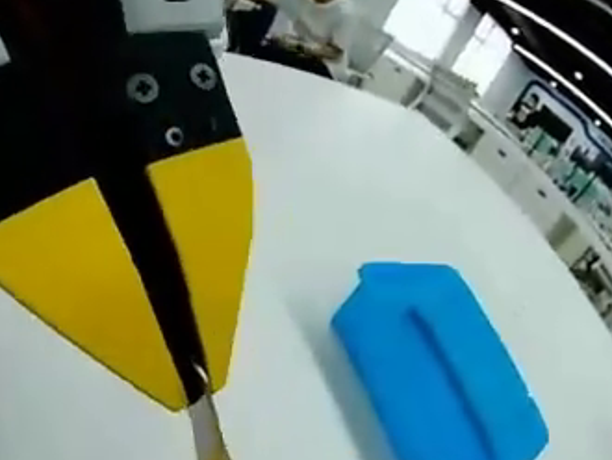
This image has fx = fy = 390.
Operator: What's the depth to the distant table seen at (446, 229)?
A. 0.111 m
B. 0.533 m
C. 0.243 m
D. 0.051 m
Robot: B
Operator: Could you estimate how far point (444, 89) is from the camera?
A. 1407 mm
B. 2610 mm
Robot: B
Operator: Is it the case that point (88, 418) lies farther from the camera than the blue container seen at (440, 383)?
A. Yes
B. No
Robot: B
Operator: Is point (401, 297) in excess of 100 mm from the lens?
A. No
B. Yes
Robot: B
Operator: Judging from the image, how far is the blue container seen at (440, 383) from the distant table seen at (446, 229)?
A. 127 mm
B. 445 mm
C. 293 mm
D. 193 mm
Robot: C
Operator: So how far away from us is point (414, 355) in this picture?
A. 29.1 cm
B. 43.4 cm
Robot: A
